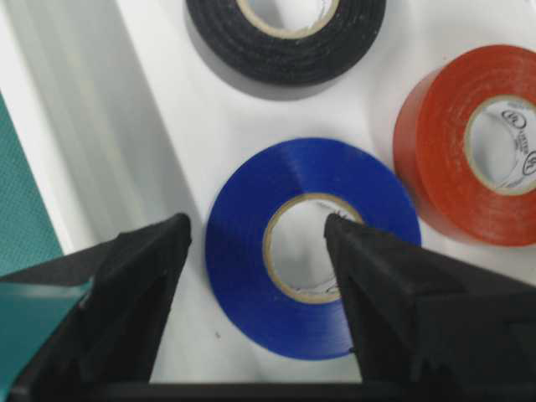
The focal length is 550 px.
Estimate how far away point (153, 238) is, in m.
0.13
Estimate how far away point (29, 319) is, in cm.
8.0
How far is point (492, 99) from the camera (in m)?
0.19
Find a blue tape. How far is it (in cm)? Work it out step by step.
Position in the image: (244, 252)
Edges: (243, 333), (364, 151)
Apparent size = √((364 - 243)² + (333 - 151)²) = 219 px
Real size ≈ 7.6 cm
Distance from the camera = focal length · real size / apparent size = 550 · 7.6 / 219 = 19.1 cm
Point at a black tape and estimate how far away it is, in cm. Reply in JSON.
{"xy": [285, 50], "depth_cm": 18.0}
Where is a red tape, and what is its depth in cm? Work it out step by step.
Position in the image: (435, 151)
Edges: (464, 54), (464, 240)
Apparent size = 240 - 54 = 186 px
Real size ≈ 6.5 cm
Distance from the camera = focal length · real size / apparent size = 550 · 6.5 / 186 = 19.2 cm
